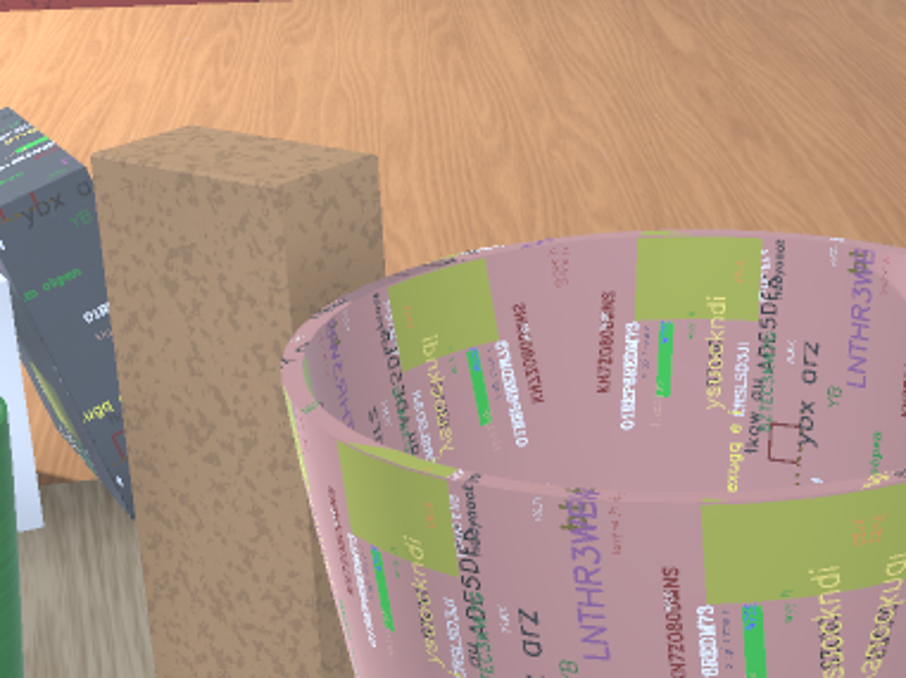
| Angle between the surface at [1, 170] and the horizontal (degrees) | 18 |
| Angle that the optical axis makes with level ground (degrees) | 19 |
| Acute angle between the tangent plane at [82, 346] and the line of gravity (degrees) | 0 |
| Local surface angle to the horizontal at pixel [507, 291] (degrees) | 83 |
